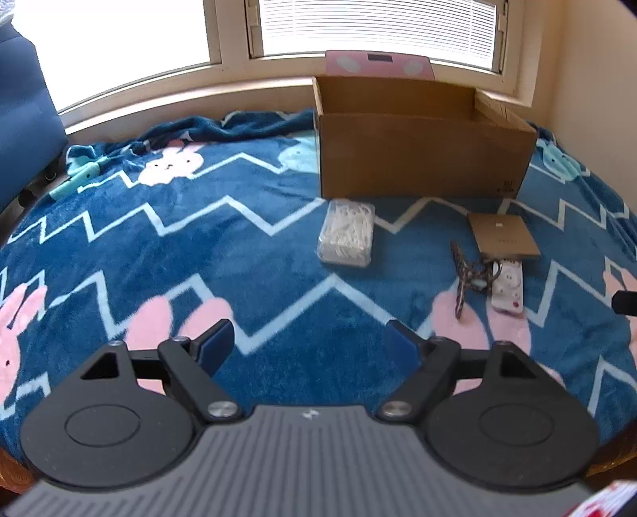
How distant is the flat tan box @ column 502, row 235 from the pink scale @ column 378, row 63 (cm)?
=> 50.2
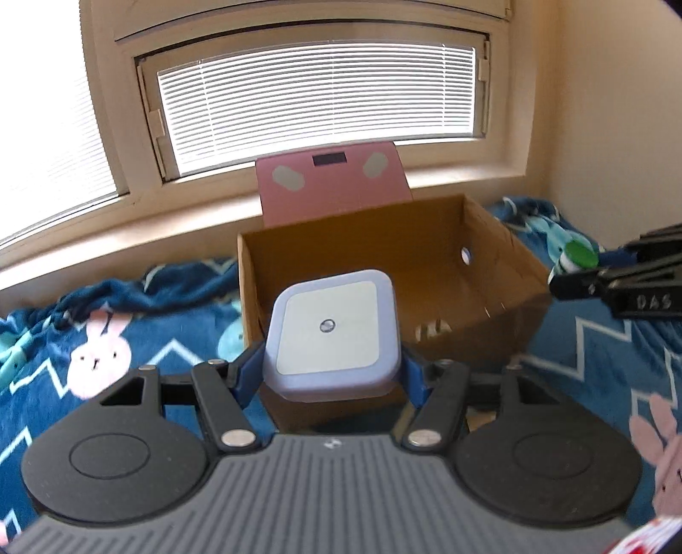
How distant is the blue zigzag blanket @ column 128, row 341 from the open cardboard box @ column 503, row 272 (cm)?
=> 58.6
